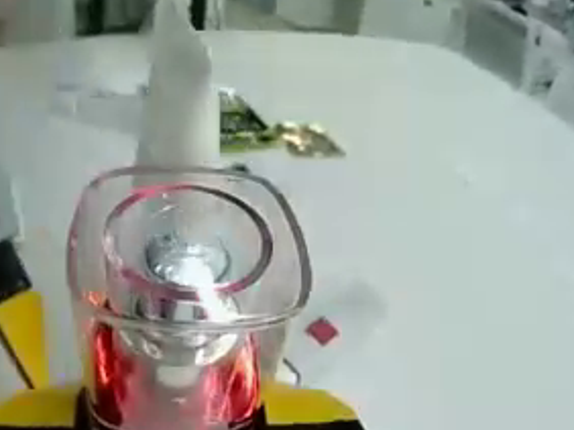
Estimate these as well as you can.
| farther from lens, the bottle located at (180,316) or the small red scrap located at (322,331) | small red scrap |
| farther from lens, the gold packet located at (271,133) or pixel (509,343) | gold packet located at (271,133) |
| pixel (522,345) depth (from camera) (cm) | 29.7 |
| depth to pixel (285,121) (cm) | 49.3 |
